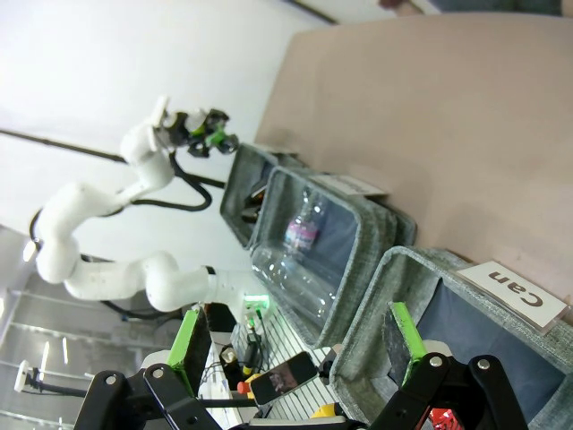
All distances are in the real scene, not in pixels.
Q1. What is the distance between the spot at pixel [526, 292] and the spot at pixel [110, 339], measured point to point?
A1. 382.5 centimeters.

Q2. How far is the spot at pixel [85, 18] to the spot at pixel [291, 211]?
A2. 123.4 centimeters.

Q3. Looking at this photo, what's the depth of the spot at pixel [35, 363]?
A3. 238.9 centimeters.

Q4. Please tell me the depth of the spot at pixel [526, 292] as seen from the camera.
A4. 24.7 centimeters.

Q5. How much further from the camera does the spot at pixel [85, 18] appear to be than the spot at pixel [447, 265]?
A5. 67.6 centimeters.

